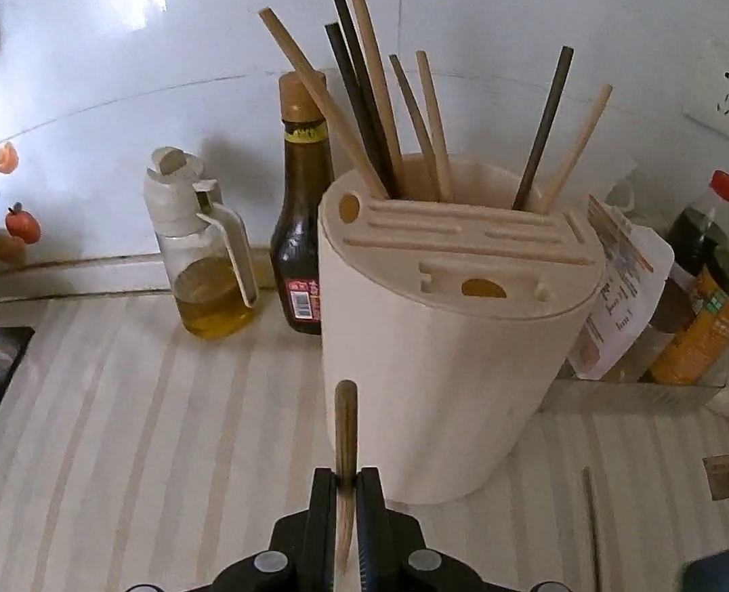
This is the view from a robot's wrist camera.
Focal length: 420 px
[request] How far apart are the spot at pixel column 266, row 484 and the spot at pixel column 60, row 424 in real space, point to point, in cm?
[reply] That's roughly 21.9cm.
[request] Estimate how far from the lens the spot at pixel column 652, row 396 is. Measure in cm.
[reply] 34.0cm from the camera.
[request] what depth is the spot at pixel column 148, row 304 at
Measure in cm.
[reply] Roughly 41.1cm.
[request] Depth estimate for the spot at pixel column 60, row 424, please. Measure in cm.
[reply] 30.3cm from the camera.
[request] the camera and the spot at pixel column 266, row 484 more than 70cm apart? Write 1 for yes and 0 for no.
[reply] 0
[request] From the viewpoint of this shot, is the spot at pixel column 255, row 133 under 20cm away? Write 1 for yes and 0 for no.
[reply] 0
